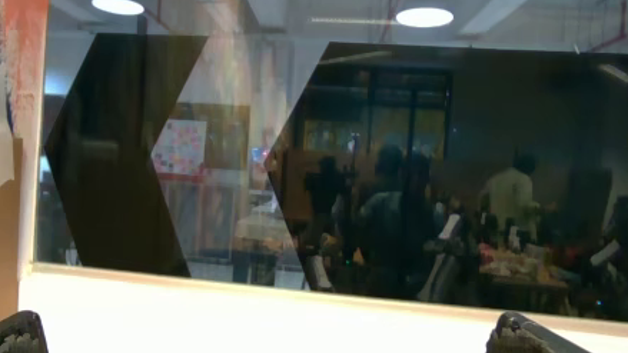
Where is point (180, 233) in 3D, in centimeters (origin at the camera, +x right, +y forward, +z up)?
(-23.1, 78.4, -9.9)

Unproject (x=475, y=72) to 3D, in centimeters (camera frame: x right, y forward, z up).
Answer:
(25.5, 77.2, 16.7)

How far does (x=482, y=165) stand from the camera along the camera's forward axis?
0.775 metres

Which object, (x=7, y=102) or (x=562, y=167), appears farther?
(x=562, y=167)

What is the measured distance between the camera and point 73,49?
0.776 m

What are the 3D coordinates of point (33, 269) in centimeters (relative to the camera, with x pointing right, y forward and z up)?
(-50.0, 77.6, -16.6)

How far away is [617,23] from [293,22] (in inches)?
19.79

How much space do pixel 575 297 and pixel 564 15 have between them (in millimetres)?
445

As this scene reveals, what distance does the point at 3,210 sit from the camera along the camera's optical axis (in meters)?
0.697

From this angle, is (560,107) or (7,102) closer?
(7,102)

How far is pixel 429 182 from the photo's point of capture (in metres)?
0.776

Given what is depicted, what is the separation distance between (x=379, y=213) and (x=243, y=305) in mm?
269

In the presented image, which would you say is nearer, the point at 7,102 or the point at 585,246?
the point at 7,102

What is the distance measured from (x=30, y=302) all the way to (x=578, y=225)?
913mm

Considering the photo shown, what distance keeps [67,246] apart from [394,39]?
667mm

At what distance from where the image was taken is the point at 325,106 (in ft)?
2.541

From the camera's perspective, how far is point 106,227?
0.786 metres

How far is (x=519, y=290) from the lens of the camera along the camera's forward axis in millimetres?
776

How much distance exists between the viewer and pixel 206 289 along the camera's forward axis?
773 millimetres

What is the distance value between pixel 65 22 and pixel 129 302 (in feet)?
1.655

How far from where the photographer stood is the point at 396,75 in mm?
772
